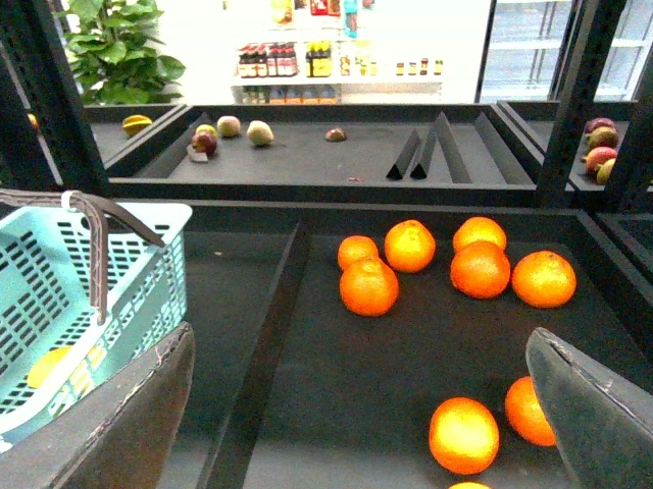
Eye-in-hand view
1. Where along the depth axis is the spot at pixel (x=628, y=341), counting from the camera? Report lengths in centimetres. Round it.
~62 centimeters
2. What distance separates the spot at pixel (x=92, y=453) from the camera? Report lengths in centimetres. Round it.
~6 centimeters
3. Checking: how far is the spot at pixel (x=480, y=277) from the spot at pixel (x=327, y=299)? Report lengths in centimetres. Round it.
~27 centimeters
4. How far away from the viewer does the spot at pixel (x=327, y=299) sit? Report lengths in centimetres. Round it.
~74 centimeters
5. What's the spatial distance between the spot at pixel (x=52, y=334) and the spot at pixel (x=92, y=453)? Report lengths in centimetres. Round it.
~77 centimeters
